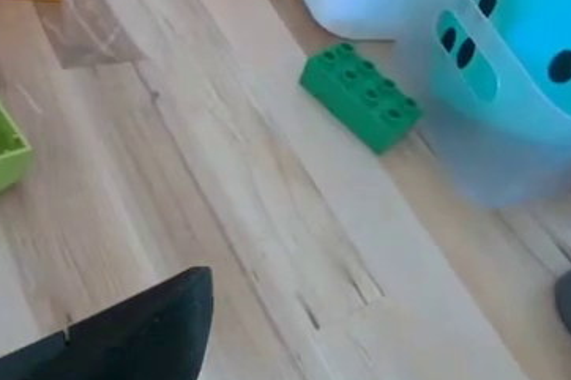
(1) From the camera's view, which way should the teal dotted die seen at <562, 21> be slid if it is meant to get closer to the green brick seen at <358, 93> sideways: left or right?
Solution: Left.
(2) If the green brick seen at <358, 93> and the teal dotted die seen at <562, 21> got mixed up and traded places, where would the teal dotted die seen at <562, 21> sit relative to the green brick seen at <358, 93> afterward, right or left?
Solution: Left.
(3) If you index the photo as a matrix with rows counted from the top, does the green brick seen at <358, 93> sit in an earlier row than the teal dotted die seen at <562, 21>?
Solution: No.
